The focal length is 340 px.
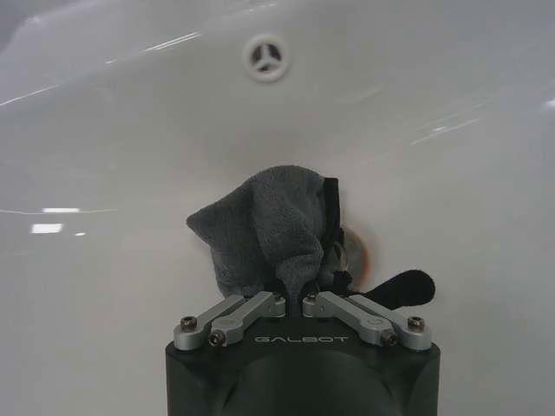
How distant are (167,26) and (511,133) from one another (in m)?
0.237

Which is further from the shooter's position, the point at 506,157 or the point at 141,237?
the point at 141,237

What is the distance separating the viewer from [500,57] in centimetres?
21.1

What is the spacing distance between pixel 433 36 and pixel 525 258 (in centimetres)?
15.1

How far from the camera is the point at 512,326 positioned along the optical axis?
0.205 meters

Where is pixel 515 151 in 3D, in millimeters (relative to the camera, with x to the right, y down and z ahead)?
(163, -40, 228)

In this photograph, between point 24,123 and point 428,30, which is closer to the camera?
point 428,30

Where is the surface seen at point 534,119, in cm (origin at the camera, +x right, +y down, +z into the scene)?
(17.4, -6.1, 22.5)

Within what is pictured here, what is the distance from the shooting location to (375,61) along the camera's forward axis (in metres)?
0.216

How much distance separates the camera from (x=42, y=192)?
0.260 metres

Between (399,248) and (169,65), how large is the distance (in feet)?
0.635

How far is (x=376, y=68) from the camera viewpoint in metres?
0.219

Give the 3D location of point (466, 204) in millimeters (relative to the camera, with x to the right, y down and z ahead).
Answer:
(132, -4, 231)

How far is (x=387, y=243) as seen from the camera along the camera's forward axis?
0.769 feet

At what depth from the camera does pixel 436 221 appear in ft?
0.765

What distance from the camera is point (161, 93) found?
0.225 metres

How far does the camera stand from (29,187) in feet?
0.848

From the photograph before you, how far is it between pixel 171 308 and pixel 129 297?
0.037 metres

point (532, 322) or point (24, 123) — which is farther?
point (24, 123)

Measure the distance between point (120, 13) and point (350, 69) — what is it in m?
0.157

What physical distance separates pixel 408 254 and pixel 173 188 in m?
0.179
